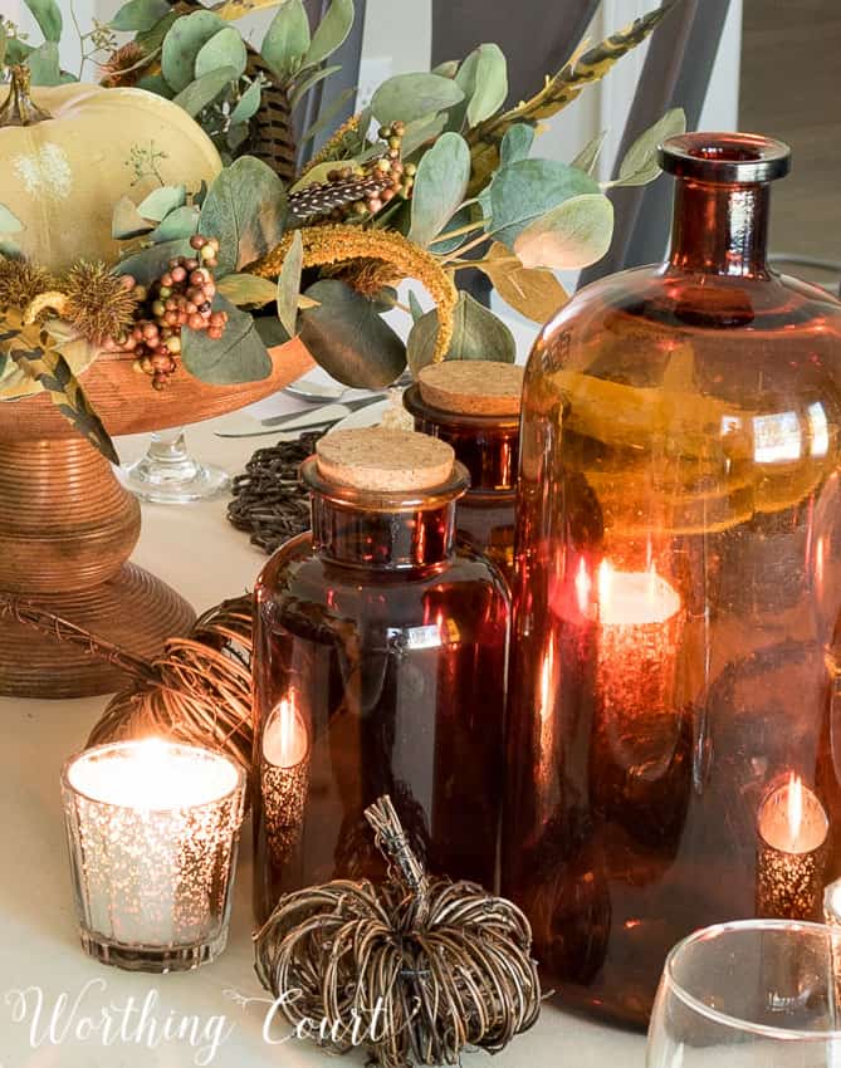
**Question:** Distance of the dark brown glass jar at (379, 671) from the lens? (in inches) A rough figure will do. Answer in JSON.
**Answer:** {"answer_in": 34}

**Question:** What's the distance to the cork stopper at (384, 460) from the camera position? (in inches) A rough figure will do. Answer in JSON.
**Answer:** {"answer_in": 34}

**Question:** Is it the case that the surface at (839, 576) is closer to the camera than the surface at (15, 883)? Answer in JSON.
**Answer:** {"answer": true}

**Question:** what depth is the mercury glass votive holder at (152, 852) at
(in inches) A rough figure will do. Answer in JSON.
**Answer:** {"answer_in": 35}

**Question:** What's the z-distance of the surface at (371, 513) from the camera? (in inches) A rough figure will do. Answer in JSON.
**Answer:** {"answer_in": 34}

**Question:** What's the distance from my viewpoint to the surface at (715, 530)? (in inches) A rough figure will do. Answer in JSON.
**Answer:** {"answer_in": 32}

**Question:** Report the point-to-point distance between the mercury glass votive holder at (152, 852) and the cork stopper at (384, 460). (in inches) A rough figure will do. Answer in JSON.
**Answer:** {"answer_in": 6}

